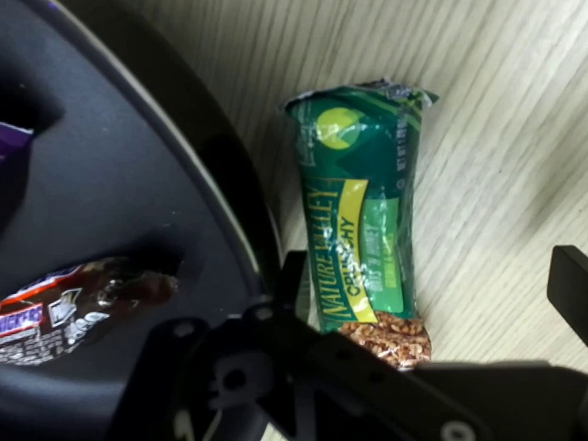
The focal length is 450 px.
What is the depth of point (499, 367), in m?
0.099
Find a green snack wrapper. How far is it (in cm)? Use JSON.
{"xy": [359, 120], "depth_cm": 14.0}
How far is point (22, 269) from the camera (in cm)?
21.9
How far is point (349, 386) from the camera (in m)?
0.084
